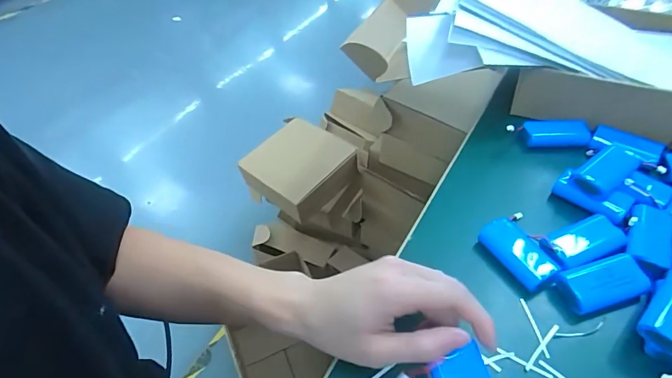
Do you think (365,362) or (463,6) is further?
(463,6)

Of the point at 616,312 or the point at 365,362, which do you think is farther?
the point at 616,312

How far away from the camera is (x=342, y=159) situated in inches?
35.39

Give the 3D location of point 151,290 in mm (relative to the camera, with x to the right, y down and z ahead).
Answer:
(-165, 90, 362)

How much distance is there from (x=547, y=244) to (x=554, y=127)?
0.545ft

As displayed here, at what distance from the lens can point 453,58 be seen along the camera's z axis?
1.619 ft

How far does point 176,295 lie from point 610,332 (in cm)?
36.5

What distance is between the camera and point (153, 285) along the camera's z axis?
0.361 metres

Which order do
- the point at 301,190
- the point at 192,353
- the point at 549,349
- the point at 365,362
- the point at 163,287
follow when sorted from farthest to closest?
the point at 192,353, the point at 301,190, the point at 163,287, the point at 549,349, the point at 365,362

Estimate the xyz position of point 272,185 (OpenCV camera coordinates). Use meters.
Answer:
(-0.133, -0.007, 0.850)

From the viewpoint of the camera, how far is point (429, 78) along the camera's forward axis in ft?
1.707

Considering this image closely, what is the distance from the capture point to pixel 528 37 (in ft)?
1.468

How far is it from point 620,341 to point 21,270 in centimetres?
42.1

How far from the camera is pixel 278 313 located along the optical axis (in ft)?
1.041

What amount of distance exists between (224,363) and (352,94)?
786 mm

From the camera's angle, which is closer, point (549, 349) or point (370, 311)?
point (370, 311)

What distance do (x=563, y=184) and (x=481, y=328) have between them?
0.216 m

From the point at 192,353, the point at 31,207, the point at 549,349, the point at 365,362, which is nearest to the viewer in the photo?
the point at 31,207

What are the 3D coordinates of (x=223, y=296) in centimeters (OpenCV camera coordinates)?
(-9.4, 8.9, 33.7)

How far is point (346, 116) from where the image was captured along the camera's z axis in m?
1.093

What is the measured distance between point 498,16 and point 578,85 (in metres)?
0.151

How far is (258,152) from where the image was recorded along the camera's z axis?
93.7cm

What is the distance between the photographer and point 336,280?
31.6 centimetres
